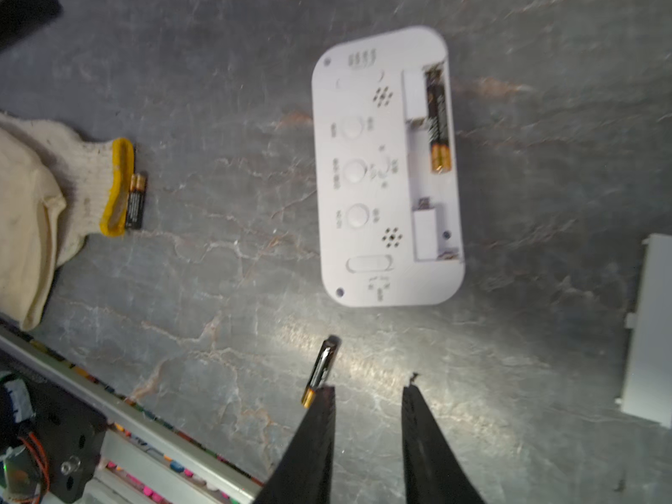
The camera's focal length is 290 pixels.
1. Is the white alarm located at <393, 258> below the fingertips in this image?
no
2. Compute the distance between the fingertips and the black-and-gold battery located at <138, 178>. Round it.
26 centimeters
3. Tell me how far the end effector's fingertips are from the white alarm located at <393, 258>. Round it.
7 centimeters
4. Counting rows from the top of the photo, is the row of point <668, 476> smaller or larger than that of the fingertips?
larger
